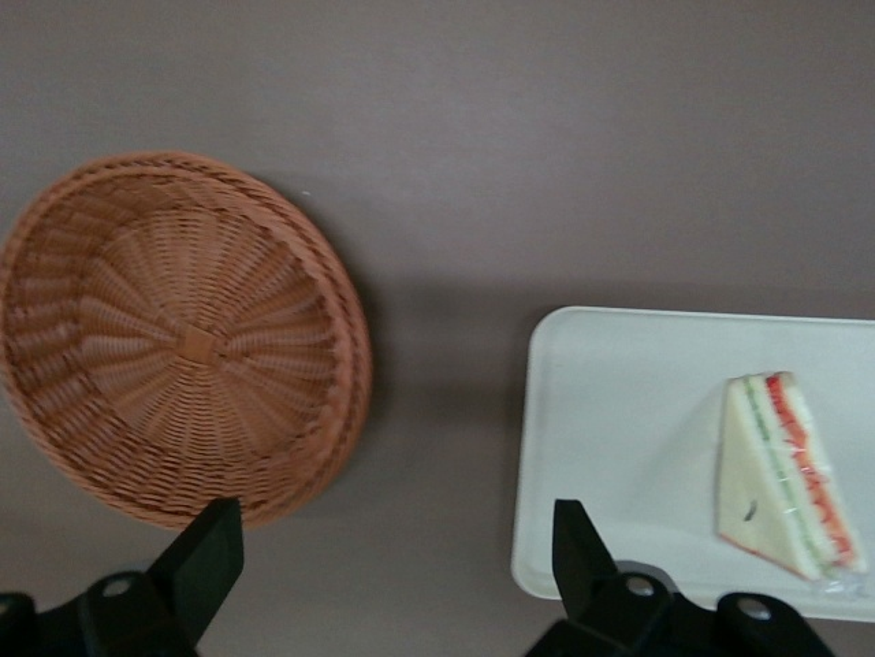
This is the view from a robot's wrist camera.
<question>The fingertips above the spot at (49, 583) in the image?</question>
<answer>Yes.</answer>
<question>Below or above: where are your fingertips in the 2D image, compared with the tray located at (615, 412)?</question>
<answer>In the 2D image, the fingertips are below the tray located at (615, 412).</answer>
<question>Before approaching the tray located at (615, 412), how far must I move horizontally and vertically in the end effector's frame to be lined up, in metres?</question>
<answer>Shift 0.158 metres to the right and 0.056 metres down.</answer>
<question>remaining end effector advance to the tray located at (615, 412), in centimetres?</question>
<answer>About 26.7 centimetres.</answer>
